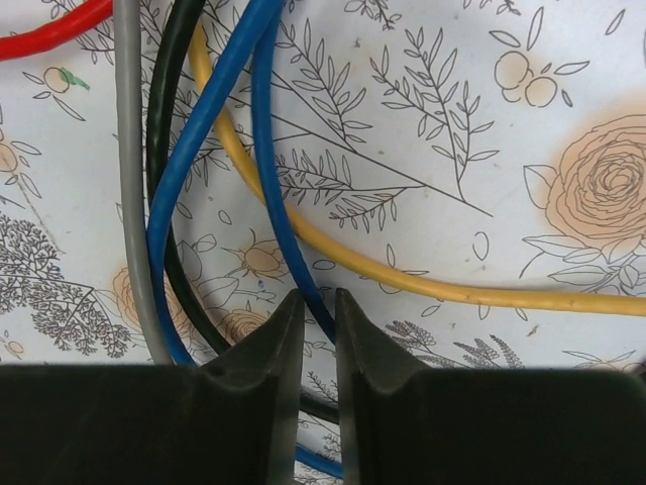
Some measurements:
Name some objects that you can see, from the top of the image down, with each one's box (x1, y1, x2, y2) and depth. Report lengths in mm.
1. red cable: [0, 0, 113, 61]; 111 mm
2. gray cable: [113, 0, 173, 364]; 128 mm
3. black cable: [146, 0, 339, 424]; 104 mm
4. yellow cable: [189, 23, 646, 316]; 116 mm

